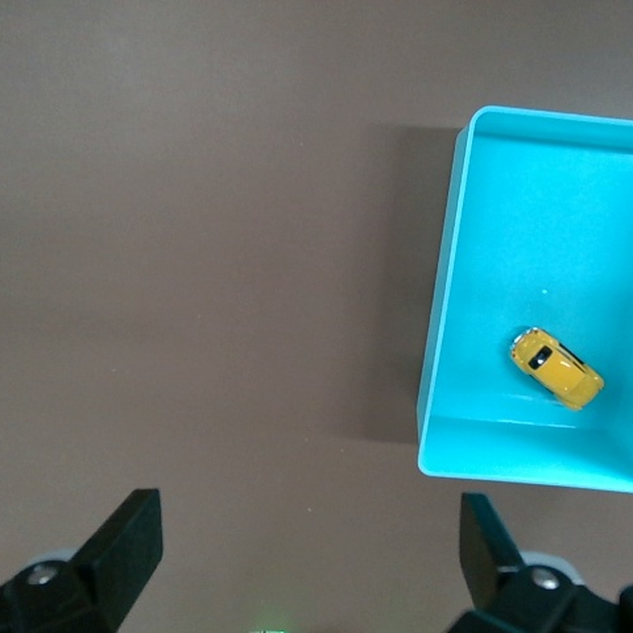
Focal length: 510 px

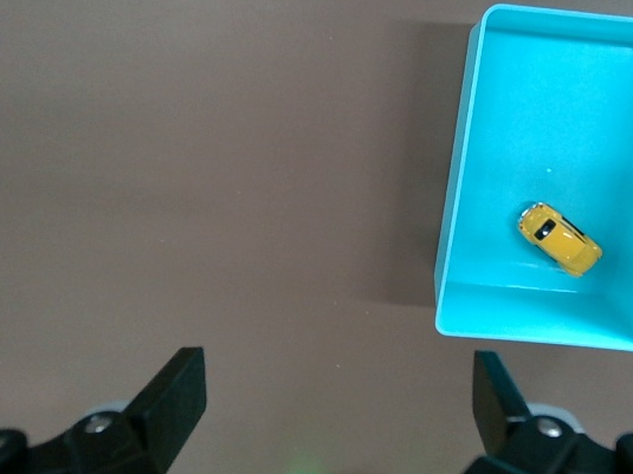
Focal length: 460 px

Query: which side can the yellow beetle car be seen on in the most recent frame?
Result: Right
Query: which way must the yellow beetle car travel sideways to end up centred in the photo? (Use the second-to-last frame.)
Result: Left
